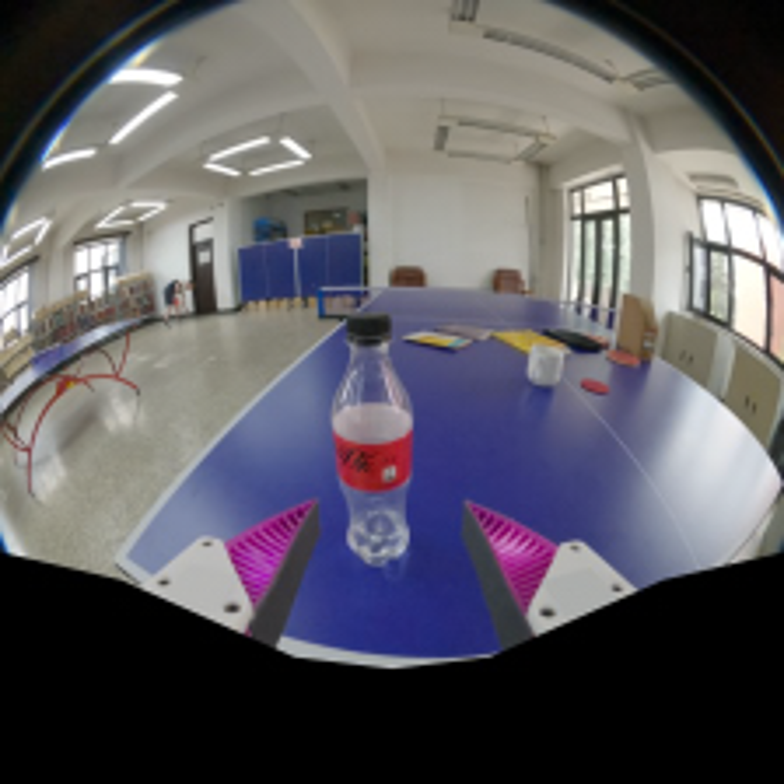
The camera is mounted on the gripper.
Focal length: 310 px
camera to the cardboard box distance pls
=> Approximately 96.0 cm.
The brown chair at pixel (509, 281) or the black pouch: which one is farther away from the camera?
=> The brown chair is further away.
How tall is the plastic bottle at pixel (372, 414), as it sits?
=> I'd say 24.1 cm.
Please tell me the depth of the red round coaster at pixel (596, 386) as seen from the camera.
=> That's 69.8 cm.
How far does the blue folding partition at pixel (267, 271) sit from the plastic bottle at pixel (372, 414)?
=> I get 735.4 cm.
